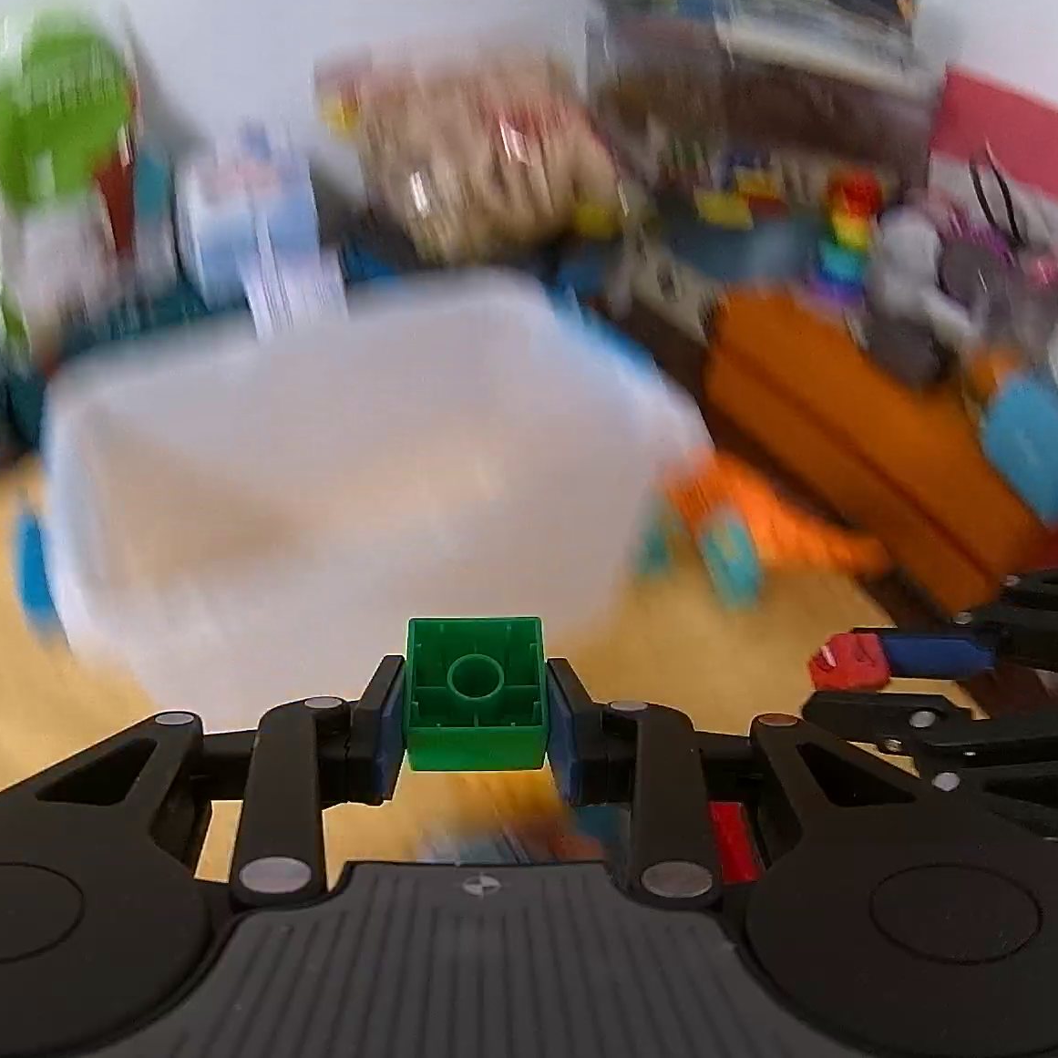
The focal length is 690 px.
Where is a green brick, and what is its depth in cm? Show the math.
Location: (476, 694)
Edge pixels: (474, 618), (476, 772)
Span in pixels = sqrt((476 - 474)**2 + (772 - 618)**2) = 154 px
Physical span ~ 3.2 cm
Depth = focal length * physical span / span in pixels = 690 * 3.2 / 154 = 14.3 cm
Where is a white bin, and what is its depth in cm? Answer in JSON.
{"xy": [339, 494], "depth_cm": 41.1}
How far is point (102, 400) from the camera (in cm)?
30.0
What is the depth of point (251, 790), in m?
0.074
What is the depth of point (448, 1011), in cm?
4.4
